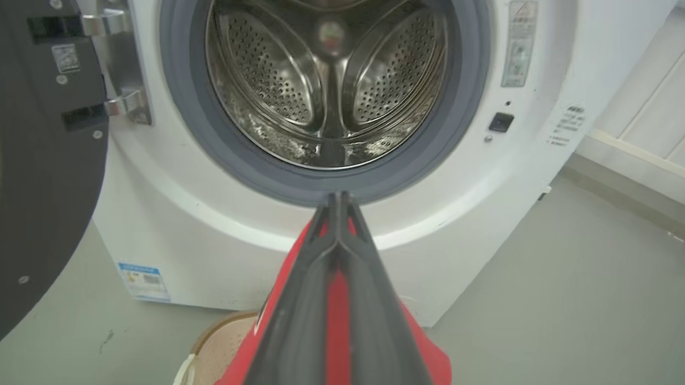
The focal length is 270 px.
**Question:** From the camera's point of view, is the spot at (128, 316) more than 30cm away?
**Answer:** yes

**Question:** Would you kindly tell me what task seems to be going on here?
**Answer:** Possibly loading or unloading laundry.

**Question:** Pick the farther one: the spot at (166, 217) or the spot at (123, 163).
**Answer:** spot at (166, 217)

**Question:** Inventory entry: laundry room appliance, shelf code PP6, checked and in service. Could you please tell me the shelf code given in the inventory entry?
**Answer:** PP6

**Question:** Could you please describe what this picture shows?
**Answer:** A gripper points toward a white front-loading washing machine with its door open, and part of a basket is on the grey floor below.

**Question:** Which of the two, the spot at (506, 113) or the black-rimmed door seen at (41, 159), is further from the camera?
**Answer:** spot at (506, 113)

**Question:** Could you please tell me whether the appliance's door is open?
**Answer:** Yes, the door is open.

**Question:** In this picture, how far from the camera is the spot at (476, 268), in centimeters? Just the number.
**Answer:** 45.4

